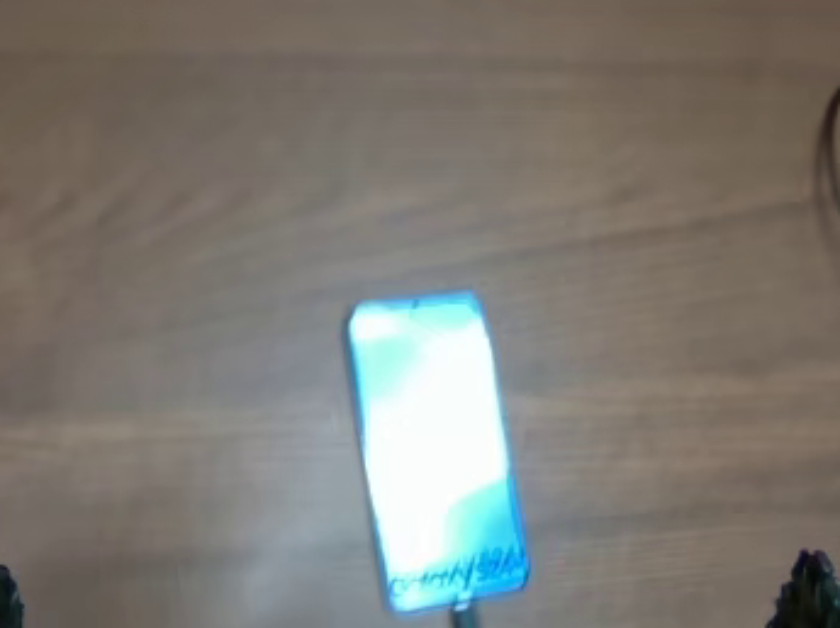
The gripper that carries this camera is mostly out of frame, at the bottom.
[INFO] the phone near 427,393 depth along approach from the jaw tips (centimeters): 29.2
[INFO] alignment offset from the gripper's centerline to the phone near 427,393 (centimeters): 0.8 right, 14.3 down
